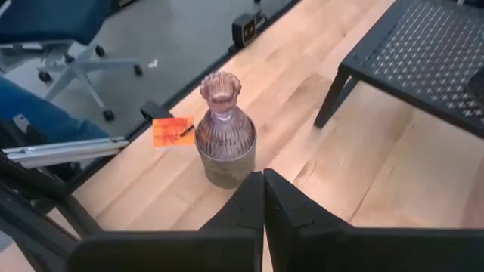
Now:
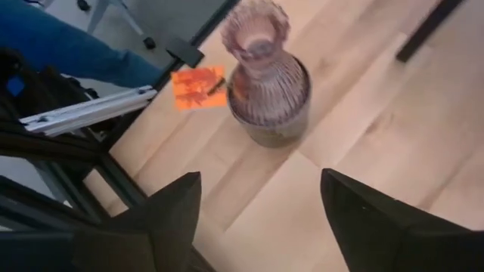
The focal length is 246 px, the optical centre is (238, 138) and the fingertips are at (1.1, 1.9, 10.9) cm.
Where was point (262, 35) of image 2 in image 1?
[224, 93]
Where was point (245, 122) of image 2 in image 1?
[208, 156]
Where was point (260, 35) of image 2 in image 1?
[223, 93]
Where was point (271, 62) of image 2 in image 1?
[230, 107]
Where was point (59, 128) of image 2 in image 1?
[35, 161]
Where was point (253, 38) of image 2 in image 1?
[219, 94]
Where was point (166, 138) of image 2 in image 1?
[133, 181]
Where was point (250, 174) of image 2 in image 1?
[207, 211]
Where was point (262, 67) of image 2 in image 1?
[224, 111]
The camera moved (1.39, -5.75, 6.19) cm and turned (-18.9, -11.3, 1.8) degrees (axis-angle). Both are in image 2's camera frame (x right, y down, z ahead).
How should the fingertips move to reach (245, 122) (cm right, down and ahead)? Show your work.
In image 1: (208, 156)
Lens distortion: small
With the camera's turn undone = (208, 156) rotated by (18.9, 11.3, -1.8) degrees = (256, 73)
Disparity in y = 73 − 122 = -49 px
Pixels from centre = 73 − 138 = -65 px
Depth = (focal length × move down − pixels from centre × move ahead) / disparity = (246 × (-5.75) − (-65) × 6.19) / (-49) = (-1414.5 − (-402.35)) / (-49) = -1012.15 / (-49) = 20.7 cm
Right of the camera = (x − centre x) × depth / focal length = (245 − 238) × 20.7 / 246 = 0.6 cm
Down from the camera = (y − centre y) × depth / focal length = (122 − 138) × 20.7 / 246 = -1.3 cm
Offset = (right, down, depth) − fingertips = (0.6, -1.3, 20.7) − (1.1, 1.9, 10.9) = (-0.5, -3.2, 9.8) cm
Is that point where the fingertips would close? no
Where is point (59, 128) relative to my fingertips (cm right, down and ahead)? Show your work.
In image 1: (35, 161)
Lens distortion: small
With the camera's turn undone = (35, 161) rotated by (18.9, 11.3, -1.8) degrees = (103, 86)
Disparity in x = 103 − 59 = 44 px
Pixels from centre = 103 − 238 = -135 px
Depth = (focal length × move right − pixels from centre × move ahead) / disparity = (246 × 1.39 − (-135) × 6.19) / 44 = (341.94 − (-835.65)) / 44 = 1177.59 / 44 = 26.8 cm
Right of the camera ≈ -19.8 cm
Down from the camera ≈ -1.1 cm
Offset = (right, down, depth) − fingertips = (-19.8, -1.1, 26.8) − (1.1, 1.9, 10.9) = (-20.9, -3.0, 15.9) cm
Is that point where the fingertips would close? no
